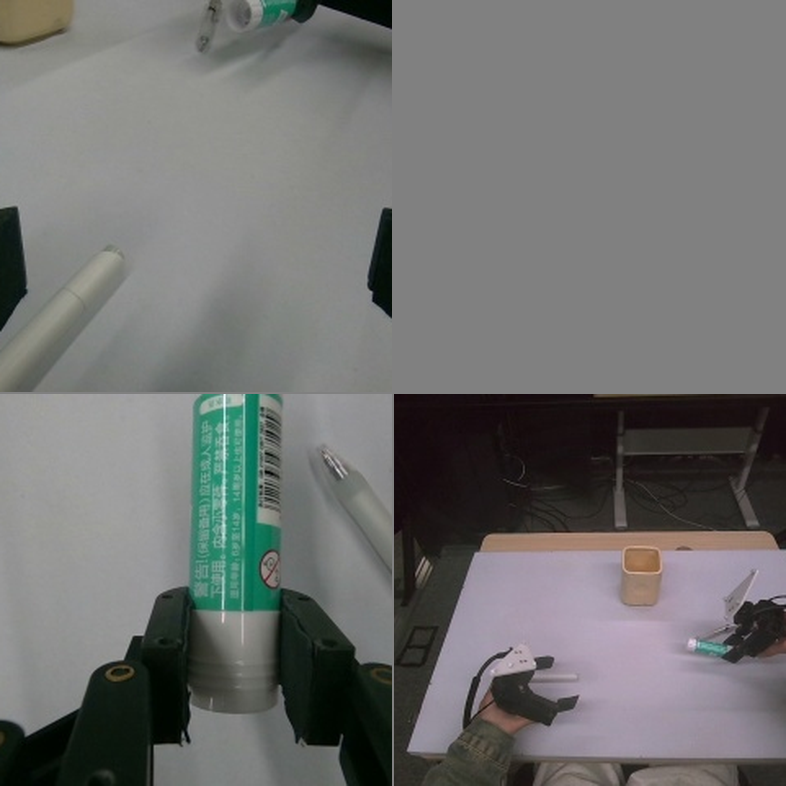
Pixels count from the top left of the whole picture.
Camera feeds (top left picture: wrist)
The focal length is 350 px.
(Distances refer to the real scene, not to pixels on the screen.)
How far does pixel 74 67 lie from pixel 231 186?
155 millimetres

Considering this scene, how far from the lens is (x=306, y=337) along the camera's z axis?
0.156 m

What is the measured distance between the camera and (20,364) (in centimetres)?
11.9

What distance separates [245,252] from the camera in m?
0.180

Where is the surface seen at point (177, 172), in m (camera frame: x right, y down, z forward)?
(-0.012, -0.014, 0.209)

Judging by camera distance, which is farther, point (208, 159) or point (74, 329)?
point (208, 159)

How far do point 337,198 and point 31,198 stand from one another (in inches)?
7.00

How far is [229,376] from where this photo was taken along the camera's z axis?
137 mm

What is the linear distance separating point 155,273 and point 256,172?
0.101m

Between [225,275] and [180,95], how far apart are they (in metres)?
0.154

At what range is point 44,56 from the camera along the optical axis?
26.4 cm

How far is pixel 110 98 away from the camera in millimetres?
245

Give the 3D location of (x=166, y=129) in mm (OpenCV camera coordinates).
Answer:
(-21, -44, 235)

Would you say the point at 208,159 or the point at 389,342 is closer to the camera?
the point at 389,342

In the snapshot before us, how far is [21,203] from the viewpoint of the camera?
0.547 ft

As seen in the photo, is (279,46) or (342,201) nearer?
(342,201)

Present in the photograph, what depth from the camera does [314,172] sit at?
9.44 inches
